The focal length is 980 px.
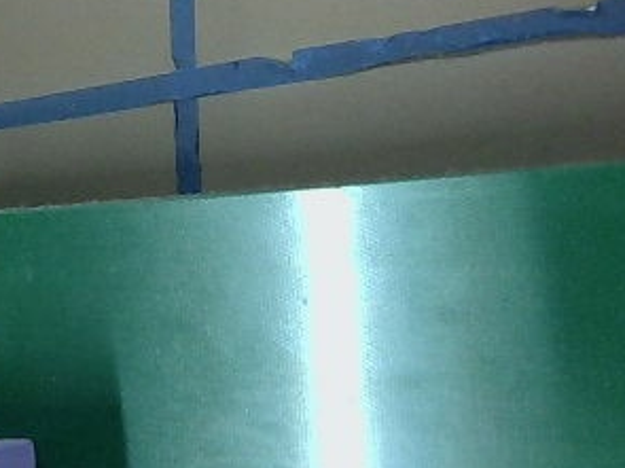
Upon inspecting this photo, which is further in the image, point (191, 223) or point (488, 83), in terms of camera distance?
point (488, 83)

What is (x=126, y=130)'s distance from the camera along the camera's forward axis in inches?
13.12

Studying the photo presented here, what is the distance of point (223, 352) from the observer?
228 mm

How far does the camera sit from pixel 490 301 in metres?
0.197

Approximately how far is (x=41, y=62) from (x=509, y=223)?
220 mm

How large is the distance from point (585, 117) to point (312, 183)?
82mm

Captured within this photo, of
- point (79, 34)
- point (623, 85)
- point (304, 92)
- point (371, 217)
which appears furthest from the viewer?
point (79, 34)

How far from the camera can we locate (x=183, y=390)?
23.4 centimetres

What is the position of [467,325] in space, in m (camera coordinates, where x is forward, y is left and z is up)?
(0.199, -0.030, -0.018)

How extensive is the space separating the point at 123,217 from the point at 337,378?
69mm

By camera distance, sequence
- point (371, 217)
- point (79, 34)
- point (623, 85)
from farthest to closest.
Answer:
point (79, 34) → point (623, 85) → point (371, 217)

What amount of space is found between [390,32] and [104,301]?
11.2cm

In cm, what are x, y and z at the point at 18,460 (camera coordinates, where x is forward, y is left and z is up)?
(25.5, 7.7, -5.9)

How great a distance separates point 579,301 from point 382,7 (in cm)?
12.6

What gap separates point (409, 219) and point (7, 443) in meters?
0.127

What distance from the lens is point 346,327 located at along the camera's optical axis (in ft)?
0.697

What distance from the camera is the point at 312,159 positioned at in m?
0.296

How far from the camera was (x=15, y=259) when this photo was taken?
0.859 ft

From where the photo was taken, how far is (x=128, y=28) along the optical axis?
33.2 cm

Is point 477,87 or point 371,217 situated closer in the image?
point 371,217

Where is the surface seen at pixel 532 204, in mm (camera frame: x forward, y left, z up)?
(191, -42, 6)

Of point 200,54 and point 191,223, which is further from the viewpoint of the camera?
point 200,54

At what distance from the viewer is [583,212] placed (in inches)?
7.35
